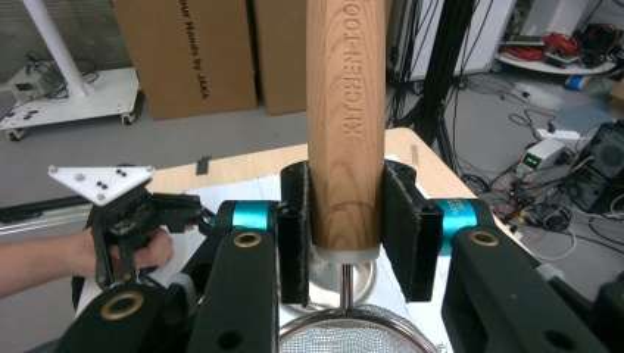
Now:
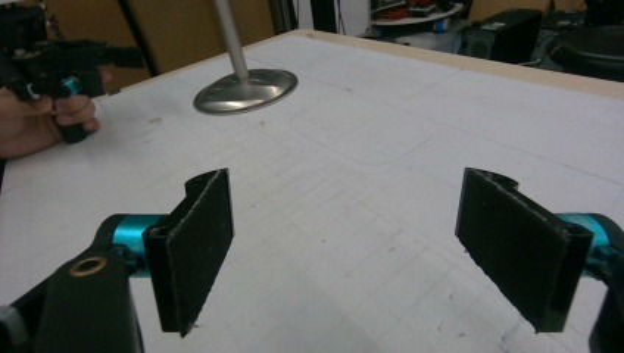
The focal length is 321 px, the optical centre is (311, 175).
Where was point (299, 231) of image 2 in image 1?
out of view
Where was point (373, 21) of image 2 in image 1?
[497, 54]
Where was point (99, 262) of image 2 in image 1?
on the gripper
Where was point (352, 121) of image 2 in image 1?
out of view
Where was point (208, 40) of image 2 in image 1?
hidden
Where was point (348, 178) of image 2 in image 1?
out of view
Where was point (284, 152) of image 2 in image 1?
out of view
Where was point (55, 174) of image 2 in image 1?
hidden
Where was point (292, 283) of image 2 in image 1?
out of view
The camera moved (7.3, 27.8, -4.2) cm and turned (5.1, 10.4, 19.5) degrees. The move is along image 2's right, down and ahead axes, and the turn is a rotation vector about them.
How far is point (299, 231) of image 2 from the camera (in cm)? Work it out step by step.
In image 1: out of view, so can't triangulate
Depth by eye ≈ 22.5 cm
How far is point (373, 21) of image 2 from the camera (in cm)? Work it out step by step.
In image 1: (497, 54)
Lens distortion: small
With the camera's turn undone = (497, 54) rotated by (-5.1, -10.4, -19.5) degrees = (382, 53)
Shift in y = 53 − 21 = 32 px
Pixels from centre = 53 − 175 = -122 px
Depth = (focal length × move down − pixels from centre × move ahead) ÷ shift = (321 × 27.8 − (-122) × (-4.2)) ÷ 32 = (8923.8 − 512.4) ÷ 32 = 8411.4 ÷ 32 = 262.9 cm
